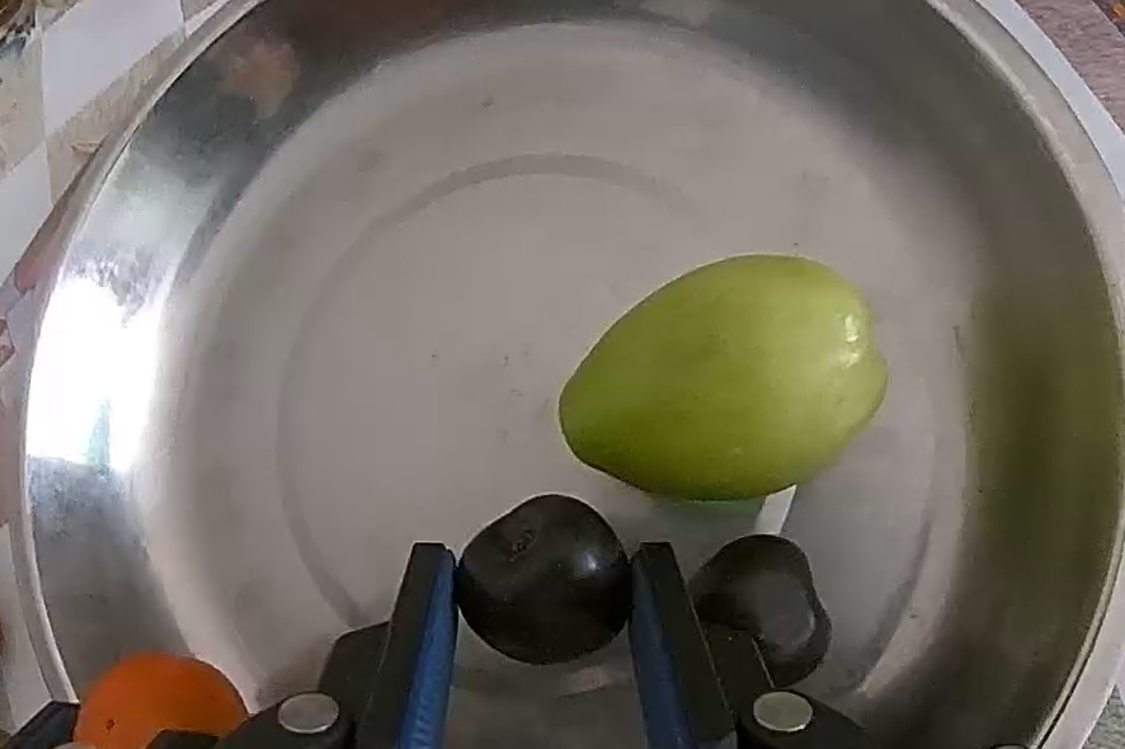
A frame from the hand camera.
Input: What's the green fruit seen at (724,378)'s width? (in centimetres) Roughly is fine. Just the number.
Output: 4
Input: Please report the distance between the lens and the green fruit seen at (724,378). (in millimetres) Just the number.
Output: 112
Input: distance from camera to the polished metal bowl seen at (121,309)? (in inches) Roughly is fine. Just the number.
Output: 7
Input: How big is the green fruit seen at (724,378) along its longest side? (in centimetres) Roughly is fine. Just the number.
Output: 5
